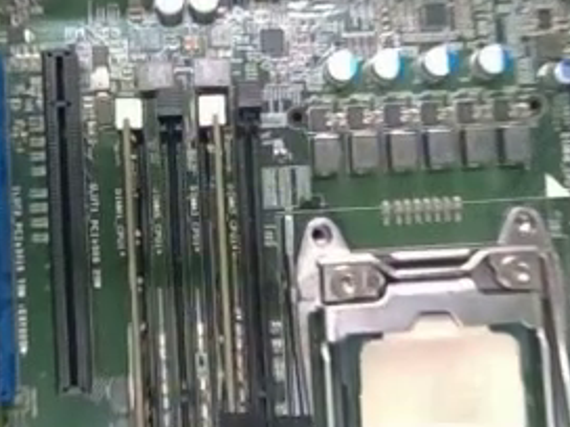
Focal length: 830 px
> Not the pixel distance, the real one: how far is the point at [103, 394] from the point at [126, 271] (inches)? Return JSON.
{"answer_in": 1.3}
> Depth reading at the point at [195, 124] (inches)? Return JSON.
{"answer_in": 8.7}
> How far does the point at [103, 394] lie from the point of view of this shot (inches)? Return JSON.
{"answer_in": 8.8}
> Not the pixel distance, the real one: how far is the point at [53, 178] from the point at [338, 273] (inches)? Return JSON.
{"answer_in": 3.2}
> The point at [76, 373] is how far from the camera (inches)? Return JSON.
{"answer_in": 8.7}
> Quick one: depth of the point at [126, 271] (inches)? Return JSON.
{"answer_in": 8.8}
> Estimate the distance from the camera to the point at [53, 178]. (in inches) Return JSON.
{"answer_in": 8.6}
